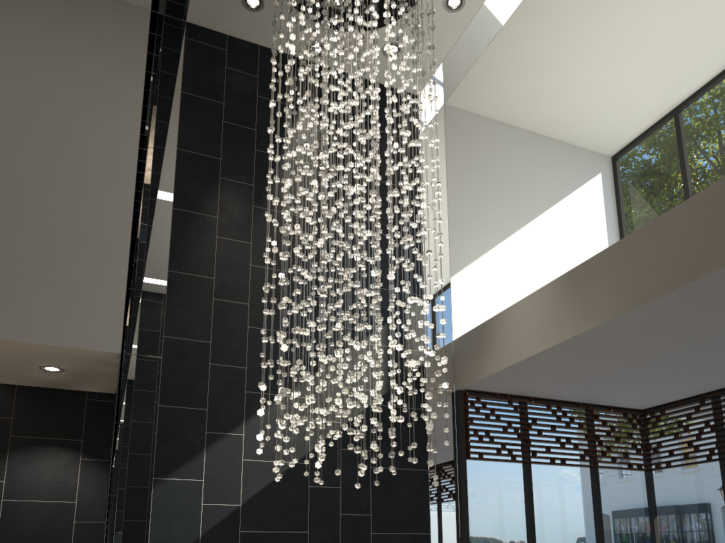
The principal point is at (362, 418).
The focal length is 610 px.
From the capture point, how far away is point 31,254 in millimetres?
4519

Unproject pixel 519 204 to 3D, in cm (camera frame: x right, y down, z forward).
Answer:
(168, -229, 655)

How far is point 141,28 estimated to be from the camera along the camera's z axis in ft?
17.2

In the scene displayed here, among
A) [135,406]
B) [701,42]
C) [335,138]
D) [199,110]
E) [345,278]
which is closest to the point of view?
[345,278]

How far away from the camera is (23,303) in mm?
4430

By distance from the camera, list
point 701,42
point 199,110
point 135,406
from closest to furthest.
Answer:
point 135,406, point 199,110, point 701,42

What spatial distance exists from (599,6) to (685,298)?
3.28 metres

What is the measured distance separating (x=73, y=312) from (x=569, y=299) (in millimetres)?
3647

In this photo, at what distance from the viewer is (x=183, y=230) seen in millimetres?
5019

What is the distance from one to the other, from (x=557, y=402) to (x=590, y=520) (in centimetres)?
121

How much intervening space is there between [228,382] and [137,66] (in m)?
2.82

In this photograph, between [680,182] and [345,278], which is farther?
[680,182]

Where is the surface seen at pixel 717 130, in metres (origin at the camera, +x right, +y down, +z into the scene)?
(3.50, -2.84, 6.03)

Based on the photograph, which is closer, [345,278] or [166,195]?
[345,278]

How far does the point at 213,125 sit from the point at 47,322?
2.28 m

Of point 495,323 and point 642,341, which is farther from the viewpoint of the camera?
point 495,323

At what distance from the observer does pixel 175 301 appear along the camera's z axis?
16.0ft

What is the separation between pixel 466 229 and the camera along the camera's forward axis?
6196 mm

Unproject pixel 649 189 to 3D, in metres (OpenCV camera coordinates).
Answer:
(3.18, -2.54, 6.75)

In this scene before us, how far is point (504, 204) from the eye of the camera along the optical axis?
6468 millimetres

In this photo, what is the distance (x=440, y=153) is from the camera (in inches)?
247

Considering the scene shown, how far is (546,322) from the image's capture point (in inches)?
181

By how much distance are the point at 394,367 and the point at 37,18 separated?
410 cm
